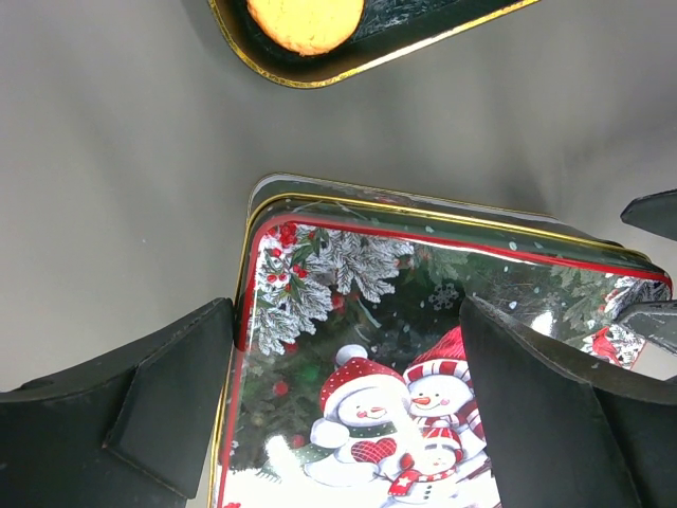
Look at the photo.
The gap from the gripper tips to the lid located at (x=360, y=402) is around 4 cm.
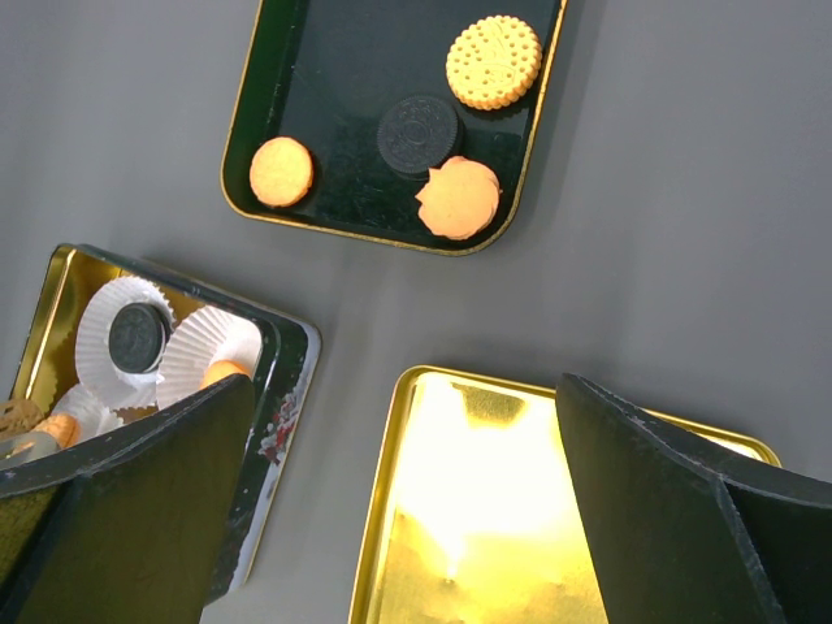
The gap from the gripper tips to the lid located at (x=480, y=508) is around 14 cm.
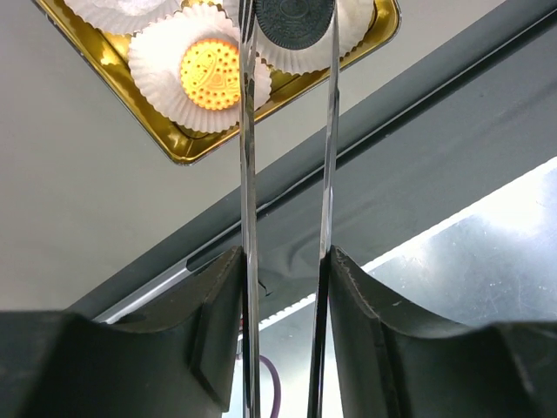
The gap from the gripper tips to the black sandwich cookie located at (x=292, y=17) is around 11 cm.
